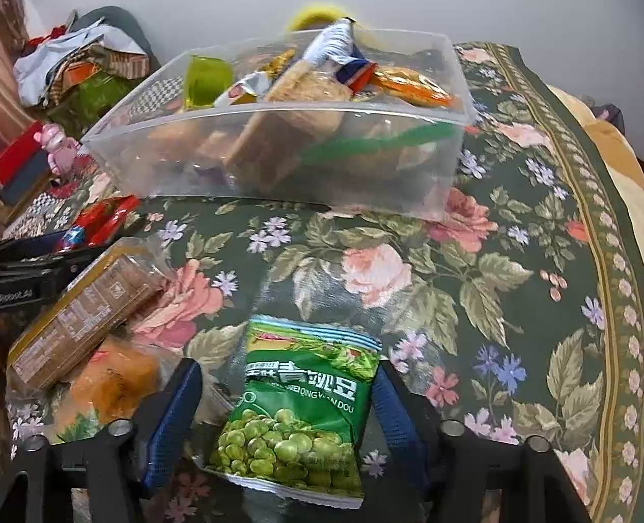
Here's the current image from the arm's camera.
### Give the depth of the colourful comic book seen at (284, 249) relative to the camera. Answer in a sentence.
I don't see a colourful comic book.

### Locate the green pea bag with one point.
(299, 409)

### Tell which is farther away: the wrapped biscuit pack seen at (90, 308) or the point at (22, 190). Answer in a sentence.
Measured from the camera, the farther of the wrapped biscuit pack seen at (90, 308) and the point at (22, 190) is the point at (22, 190).

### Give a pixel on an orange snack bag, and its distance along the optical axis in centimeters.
(115, 384), 9.1 cm

